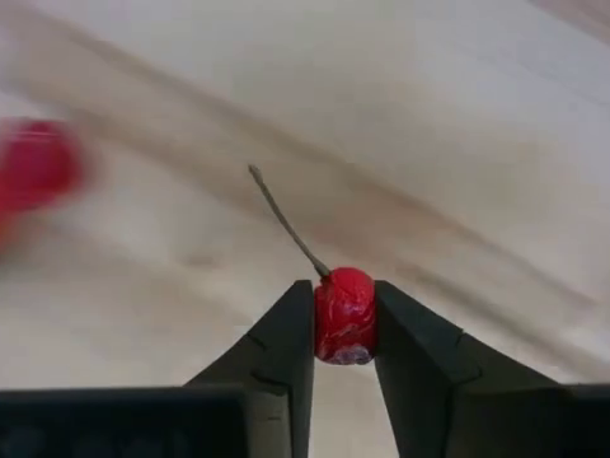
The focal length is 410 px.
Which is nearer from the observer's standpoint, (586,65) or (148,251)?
(586,65)

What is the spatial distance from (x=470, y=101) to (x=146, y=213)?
0.321 ft

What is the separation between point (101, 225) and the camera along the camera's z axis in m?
0.131

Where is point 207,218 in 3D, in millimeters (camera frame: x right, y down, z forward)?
(-29, -3, 126)

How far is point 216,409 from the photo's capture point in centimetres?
3.5

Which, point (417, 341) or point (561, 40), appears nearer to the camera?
point (417, 341)

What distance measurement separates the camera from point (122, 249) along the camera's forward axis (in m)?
0.133

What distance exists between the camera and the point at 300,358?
0.066 metres

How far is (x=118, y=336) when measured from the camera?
0.146m

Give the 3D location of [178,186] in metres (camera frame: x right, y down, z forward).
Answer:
(-0.037, -0.013, 0.123)

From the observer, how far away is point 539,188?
11.2cm

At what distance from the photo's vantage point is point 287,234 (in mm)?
125

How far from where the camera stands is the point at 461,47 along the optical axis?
10.1cm

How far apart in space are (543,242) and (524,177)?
0.069ft

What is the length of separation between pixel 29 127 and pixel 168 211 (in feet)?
0.137

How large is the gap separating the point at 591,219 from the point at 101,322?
158mm

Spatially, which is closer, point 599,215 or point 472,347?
point 472,347

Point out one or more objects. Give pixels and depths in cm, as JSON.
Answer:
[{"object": "thin stem", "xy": [287, 227], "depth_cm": 12.4}, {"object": "small red cherry", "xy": [345, 318], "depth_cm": 9.5}]
